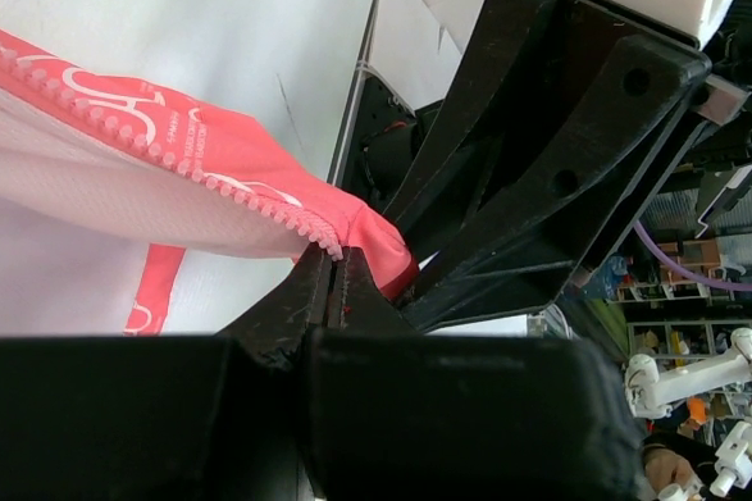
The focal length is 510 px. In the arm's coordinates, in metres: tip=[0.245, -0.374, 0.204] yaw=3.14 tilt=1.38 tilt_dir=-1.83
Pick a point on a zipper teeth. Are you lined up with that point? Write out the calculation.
Zipper teeth: pixel (159, 158)
Spot straight below the gripper: (58, 308)
Error right in the image ≈ -0.051 m (measured parallel to the ground, though from here the point appears right of the landing spot)
Error up in the image ≈ 0.017 m
Image right, in the arm's axes = (cos(yaw), sin(yaw)) = (cos(3.14), sin(3.14)) = (-1.000, 0.002)
Image up, in the arm's axes = (-sin(yaw), cos(yaw)) = (-0.002, -1.000)
Move = error right · image right + error up · image up = -0.051 · (-1.000, 0.002) + 0.017 · (-0.002, -1.000) = (0.051, -0.017) m
Goal = tip + move = (0.245, -0.374) + (0.051, -0.017) = (0.296, -0.391) m
Length of the move = √(0.051² + (-0.017)²) = 0.054 m
Lined up (within 0.02 m)? 0.054 ≥ 0.02, so no
